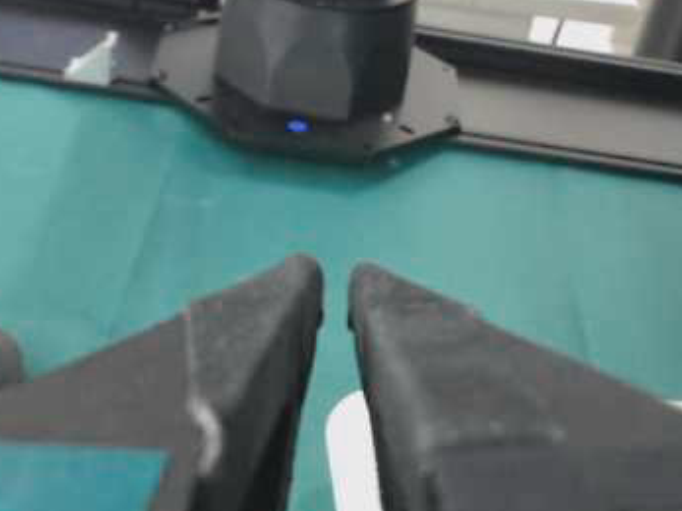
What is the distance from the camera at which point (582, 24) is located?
51.37 inches

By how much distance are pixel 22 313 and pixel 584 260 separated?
328 mm

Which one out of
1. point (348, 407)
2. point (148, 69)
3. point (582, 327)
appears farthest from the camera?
point (148, 69)

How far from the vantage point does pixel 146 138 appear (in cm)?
79.8

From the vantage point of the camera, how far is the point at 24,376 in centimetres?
56.5

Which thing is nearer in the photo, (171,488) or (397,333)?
(171,488)

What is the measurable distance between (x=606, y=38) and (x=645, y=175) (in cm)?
50.4

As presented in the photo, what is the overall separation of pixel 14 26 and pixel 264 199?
263 millimetres

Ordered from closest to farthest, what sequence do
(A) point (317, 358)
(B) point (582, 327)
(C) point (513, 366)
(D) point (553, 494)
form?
(D) point (553, 494) → (C) point (513, 366) → (A) point (317, 358) → (B) point (582, 327)

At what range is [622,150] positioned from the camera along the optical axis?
0.891 metres

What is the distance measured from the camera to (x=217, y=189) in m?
0.759

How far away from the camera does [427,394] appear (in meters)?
0.104

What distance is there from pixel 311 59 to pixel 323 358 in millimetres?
234

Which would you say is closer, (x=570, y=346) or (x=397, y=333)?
(x=397, y=333)

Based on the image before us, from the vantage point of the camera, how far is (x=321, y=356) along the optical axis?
0.633m

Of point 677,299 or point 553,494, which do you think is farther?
point 677,299

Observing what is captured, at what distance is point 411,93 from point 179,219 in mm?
223

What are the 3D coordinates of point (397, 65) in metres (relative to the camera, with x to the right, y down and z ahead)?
(0.037, -0.123, 0.824)

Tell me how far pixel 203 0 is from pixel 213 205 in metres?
0.258

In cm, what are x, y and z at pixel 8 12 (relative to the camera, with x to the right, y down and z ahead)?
(-23.7, -17.4, 91.7)

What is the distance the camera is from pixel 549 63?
0.980 meters

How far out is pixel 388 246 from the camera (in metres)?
0.735

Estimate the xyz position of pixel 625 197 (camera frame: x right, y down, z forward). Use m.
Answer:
(0.187, -0.038, 0.835)
